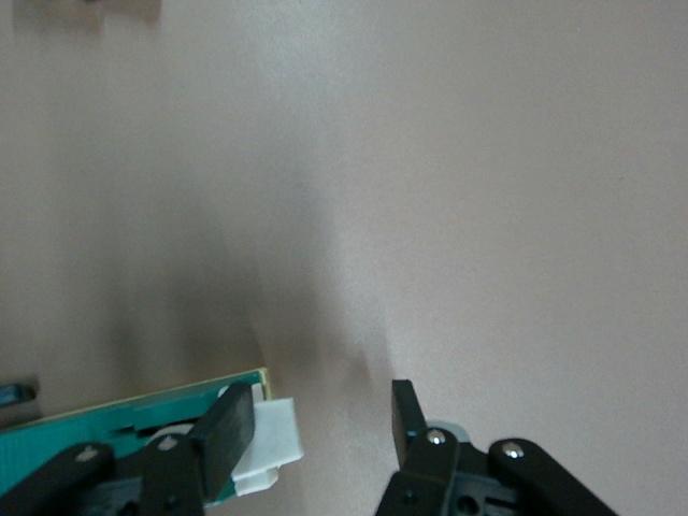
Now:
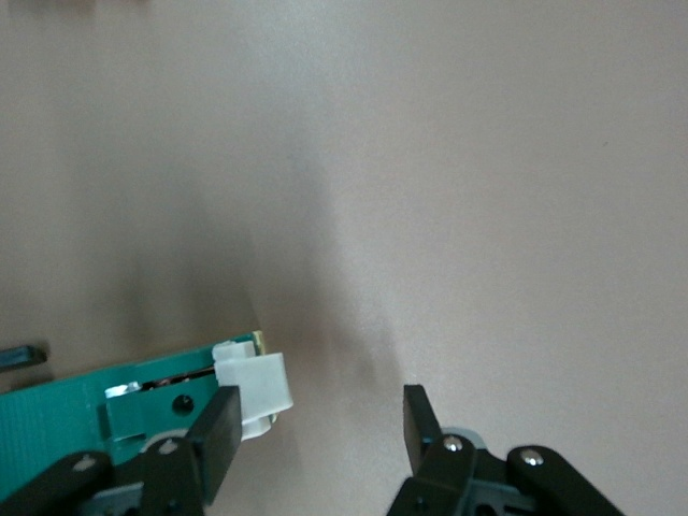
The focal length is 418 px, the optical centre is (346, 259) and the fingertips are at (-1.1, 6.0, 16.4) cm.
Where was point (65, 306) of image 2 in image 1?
[57, 340]
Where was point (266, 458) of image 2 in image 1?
[268, 505]
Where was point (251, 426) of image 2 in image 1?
[257, 478]
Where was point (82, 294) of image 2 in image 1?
[76, 326]
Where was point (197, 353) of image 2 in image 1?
[201, 396]
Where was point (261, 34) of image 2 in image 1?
[273, 60]
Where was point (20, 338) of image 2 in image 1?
[8, 374]
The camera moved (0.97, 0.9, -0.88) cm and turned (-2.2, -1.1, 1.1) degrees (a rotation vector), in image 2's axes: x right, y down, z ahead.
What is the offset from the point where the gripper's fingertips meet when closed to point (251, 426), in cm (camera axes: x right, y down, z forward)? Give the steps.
Match in image 1: (257, 478)
Lens distortion: small
Corrected for the turn = (257, 478) rotated by (2.2, 1.1, -1.1) degrees = (271, 459)
Parallax in y = 459 - 426 = 33 px
Pixels from centre = 459 - 259 = 200 px
Depth = (focal length × move down - pixels from centre × move ahead) / parallax = (418 × 0.9 - 200 × (-0.88)) / 33 = (376.2 - (-176)) / 33 = 552.2 / 33 = 16.7 cm
Right of the camera = (x - centre x) × depth / focal length = (251 - 346) × 16.7 / 418 = -3.8 cm
Down from the camera = (y - centre y) × depth / focal length = (426 - 259) × 16.7 / 418 = 6.7 cm
Offset = (right, down, depth) - fingertips = (-3.8, 6.7, 16.7) - (-1.1, 6.0, 16.4) = (-2.7, 0.7, 0.3) cm
Would closing now pinch that exact spot? maybe
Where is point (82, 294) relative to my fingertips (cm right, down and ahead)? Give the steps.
Match in image 1: (76, 326)
Lens distortion: small
Corrected for the turn = (76, 326) rotated by (2.2, 1.1, -1.1) degrees = (90, 314)
Parallax in y = 314 - 294 = 20 px
Pixels from centre = 314 - 259 = 55 px
Depth = (focal length × move down - pixels from centre × move ahead) / parallax = (418 × 0.9 - 55 × (-0.88)) / 20 = (376.2 - (-48.4)) / 20 = 424.6 / 20 = 21.2 cm
Right of the camera ≈ -13.6 cm
Down from the camera ≈ 1.8 cm
Offset = (right, down, depth) - fingertips = (-13.6, 1.8, 21.2) - (-1.1, 6.0, 16.4) = (-12.5, -4.2, 4.8) cm
Would closing now pinch that exact spot? no
